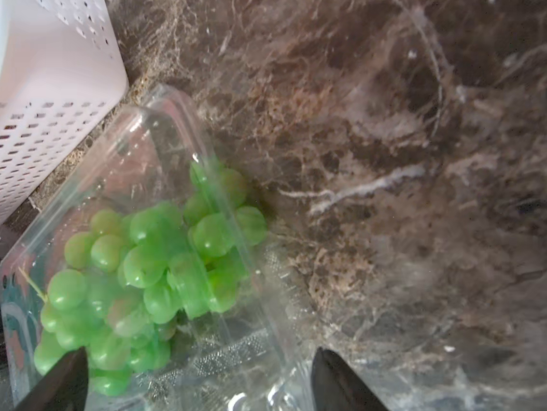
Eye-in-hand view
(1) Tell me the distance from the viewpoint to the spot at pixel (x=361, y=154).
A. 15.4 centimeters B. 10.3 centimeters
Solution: A
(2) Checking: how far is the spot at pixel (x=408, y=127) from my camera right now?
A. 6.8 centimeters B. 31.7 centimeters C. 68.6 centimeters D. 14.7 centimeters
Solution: D
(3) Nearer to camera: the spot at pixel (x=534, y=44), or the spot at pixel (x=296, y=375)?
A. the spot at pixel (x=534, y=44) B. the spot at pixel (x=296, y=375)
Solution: A
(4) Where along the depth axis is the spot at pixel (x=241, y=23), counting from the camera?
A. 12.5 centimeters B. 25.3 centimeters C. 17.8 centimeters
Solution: C
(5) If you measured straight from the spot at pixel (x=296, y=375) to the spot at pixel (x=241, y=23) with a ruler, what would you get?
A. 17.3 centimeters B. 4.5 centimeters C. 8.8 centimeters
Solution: A
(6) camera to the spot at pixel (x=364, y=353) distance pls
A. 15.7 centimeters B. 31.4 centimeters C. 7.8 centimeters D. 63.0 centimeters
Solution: A
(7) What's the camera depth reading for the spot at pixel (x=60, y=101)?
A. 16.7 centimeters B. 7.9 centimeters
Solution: A
